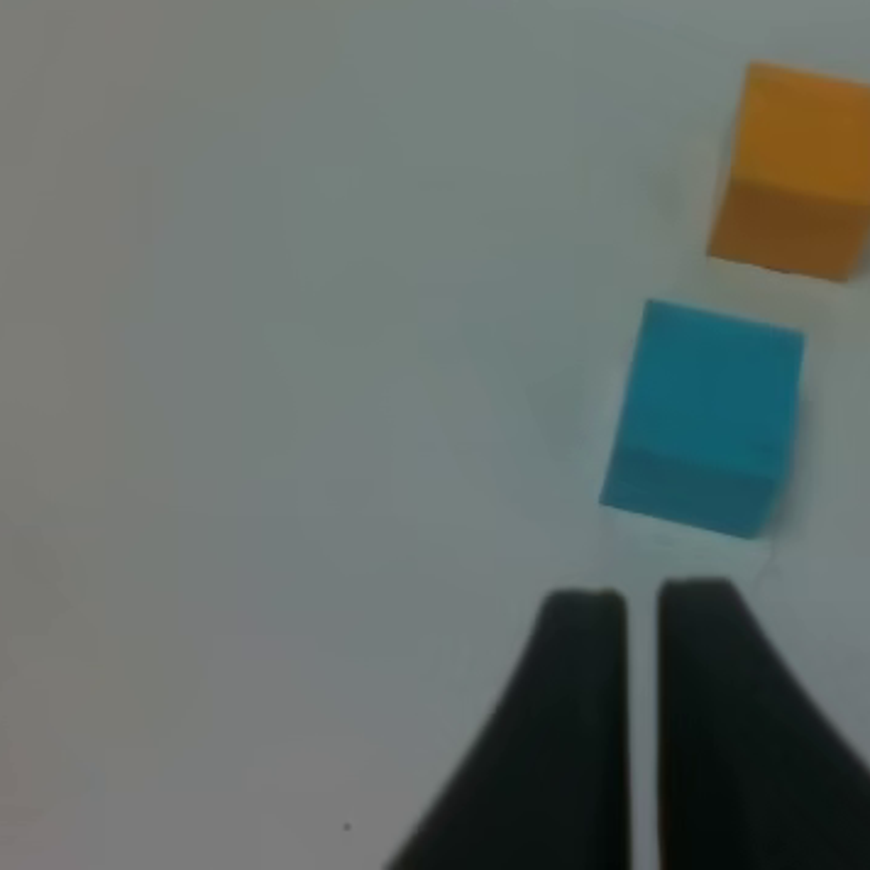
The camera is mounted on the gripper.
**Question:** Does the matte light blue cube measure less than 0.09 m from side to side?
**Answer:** Yes

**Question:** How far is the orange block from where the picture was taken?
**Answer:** 0.388 m

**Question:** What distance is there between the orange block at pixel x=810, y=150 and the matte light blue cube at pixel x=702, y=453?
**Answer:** 0.093 m

